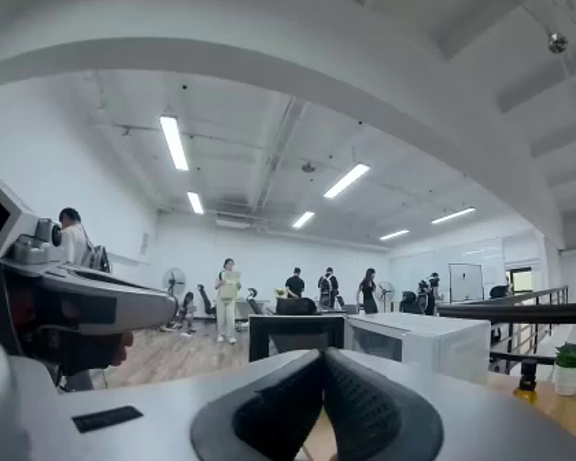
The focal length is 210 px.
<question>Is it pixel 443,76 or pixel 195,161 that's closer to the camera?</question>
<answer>Pixel 443,76</answer>
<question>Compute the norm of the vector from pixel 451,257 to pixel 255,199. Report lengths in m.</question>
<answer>5.63 meters</answer>
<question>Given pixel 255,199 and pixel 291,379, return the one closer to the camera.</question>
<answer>Pixel 291,379</answer>
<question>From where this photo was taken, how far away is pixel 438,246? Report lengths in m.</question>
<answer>5.03 meters</answer>
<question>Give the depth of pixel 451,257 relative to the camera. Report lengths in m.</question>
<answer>4.61 meters</answer>
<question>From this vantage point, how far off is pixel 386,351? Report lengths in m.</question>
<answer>0.75 meters</answer>
